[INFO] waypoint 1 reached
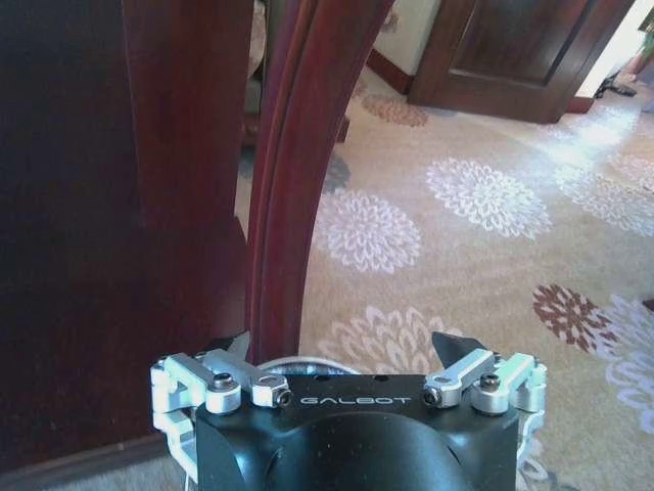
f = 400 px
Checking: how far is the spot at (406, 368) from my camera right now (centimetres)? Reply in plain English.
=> 74.8 cm, roughly.
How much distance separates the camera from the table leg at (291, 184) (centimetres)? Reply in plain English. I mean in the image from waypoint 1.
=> Depth: 38.9 cm.
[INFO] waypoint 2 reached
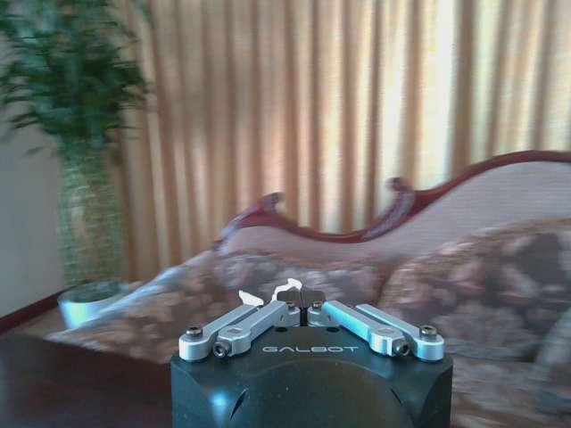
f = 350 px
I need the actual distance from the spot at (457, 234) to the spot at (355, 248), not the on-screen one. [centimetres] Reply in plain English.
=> About 40.8 cm, straight-line.
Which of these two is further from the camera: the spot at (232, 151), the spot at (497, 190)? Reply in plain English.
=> Looks like the spot at (232, 151).
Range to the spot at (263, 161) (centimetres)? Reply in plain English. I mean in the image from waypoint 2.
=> 225.0 cm or so.
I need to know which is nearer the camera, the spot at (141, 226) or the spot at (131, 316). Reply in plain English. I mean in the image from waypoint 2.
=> The spot at (131, 316) sits closer.
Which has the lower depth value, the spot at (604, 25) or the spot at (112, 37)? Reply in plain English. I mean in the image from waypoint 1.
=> Going with the spot at (112, 37).
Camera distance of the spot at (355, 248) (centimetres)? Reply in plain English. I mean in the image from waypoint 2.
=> About 153.1 cm from the camera.
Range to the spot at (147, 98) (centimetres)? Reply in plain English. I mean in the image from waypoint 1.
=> It's roughly 62.1 cm from the lens.
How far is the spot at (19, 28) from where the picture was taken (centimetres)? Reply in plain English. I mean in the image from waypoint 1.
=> 51.1 cm from the camera.
